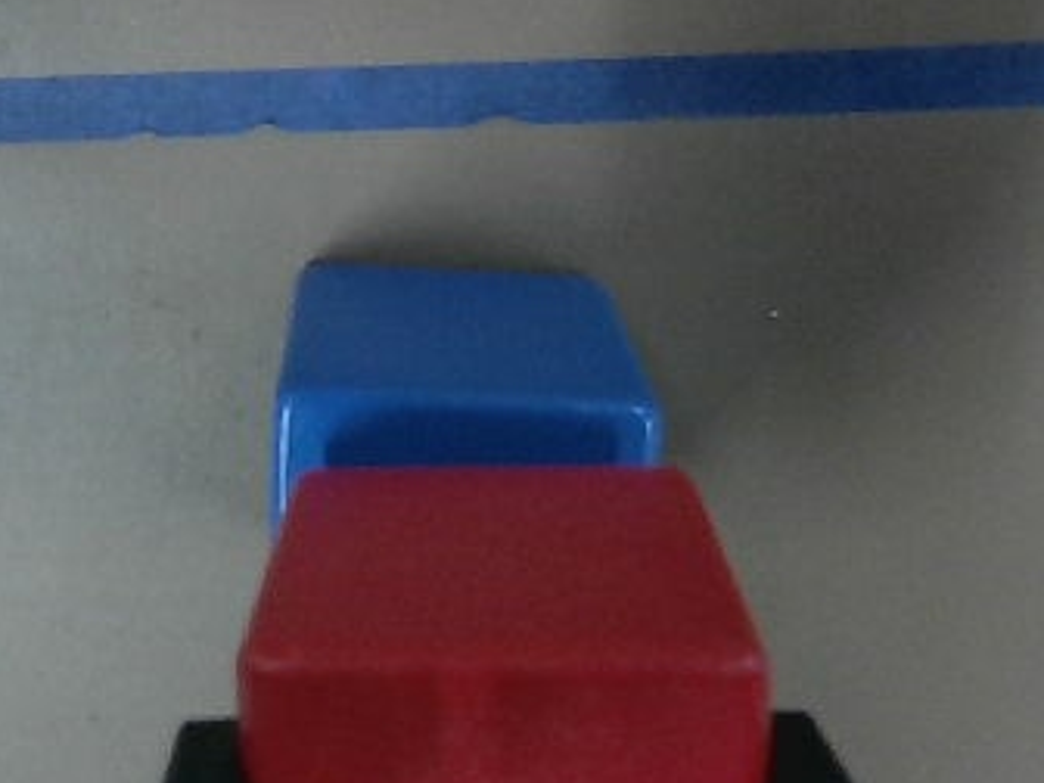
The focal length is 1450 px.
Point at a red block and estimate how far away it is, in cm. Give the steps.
Position in the image: (508, 663)
Endpoints: (243, 744), (765, 744)
Apparent size = 765 - 243 = 522 px
Actual size ~ 5.0 cm
Depth = focal length * actual size / apparent size = 1450 * 5.0 / 522 = 13.9 cm
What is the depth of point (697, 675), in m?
0.139
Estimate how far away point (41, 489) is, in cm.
24.1
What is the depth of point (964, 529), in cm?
24.5
